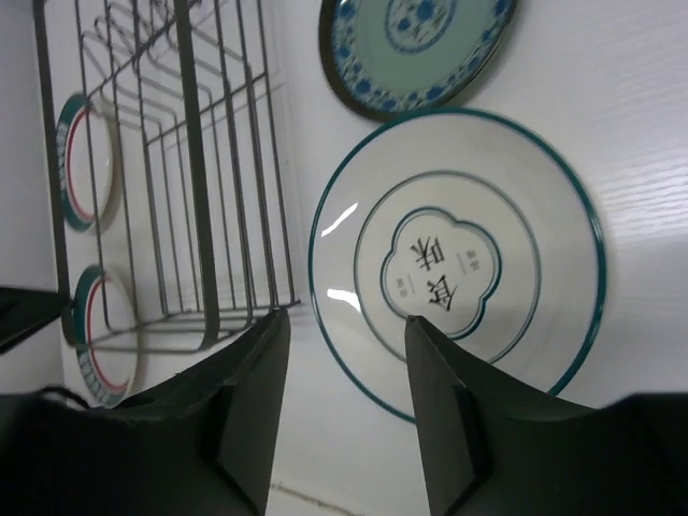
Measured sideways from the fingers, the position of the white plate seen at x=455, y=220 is 2.8 inches to the right.
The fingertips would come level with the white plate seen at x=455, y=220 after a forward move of 4.5 inches.
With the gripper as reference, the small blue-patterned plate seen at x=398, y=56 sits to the right.
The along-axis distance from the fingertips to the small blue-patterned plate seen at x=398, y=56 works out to 8.5 inches.
